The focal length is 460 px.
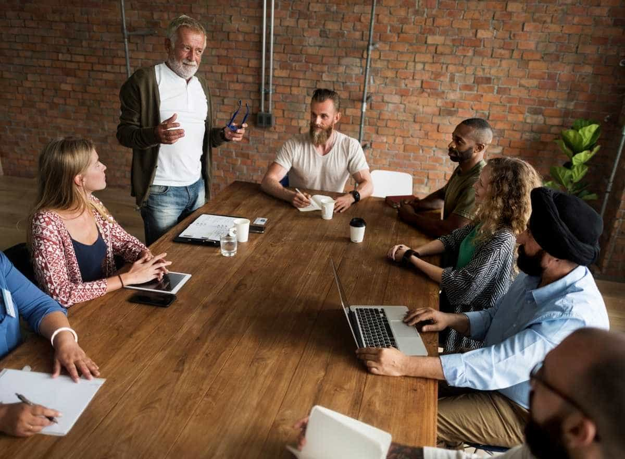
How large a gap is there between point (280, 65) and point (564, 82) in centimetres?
261

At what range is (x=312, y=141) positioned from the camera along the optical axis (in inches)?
125

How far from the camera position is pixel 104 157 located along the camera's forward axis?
5.21 metres

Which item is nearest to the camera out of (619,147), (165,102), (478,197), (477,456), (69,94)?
(477,456)

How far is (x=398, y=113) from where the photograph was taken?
4.46 metres

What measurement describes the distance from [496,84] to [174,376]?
3923 mm

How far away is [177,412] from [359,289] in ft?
3.01

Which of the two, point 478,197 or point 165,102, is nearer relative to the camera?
point 478,197

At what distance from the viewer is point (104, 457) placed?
109cm

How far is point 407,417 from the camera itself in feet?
4.12

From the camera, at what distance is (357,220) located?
2.35m

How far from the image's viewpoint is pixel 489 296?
6.68ft

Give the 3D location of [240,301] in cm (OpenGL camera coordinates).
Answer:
(-28, -28, -177)

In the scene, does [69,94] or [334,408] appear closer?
[334,408]

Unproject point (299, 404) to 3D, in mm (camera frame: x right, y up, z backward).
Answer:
(-37, -489, -1285)

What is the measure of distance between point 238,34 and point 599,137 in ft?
11.4

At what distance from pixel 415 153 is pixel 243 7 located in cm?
218

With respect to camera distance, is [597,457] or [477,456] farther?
[477,456]

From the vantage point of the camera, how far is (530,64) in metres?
4.07

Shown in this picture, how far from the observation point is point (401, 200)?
2.99m

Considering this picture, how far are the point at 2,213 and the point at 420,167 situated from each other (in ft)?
13.9

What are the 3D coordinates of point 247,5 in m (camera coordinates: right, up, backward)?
(-0.63, 2.14, -4.41)

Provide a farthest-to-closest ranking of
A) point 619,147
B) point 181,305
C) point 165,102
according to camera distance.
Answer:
point 619,147
point 165,102
point 181,305
